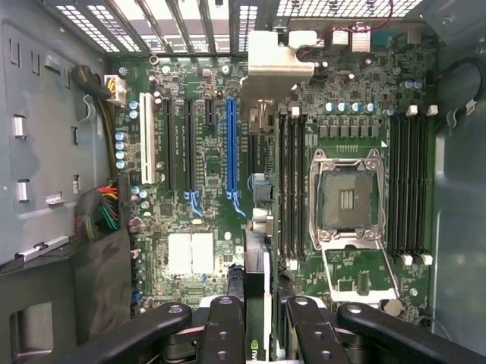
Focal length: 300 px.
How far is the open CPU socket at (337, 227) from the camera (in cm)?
31.2
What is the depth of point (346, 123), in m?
0.298
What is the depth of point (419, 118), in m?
0.289
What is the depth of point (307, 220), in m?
0.304
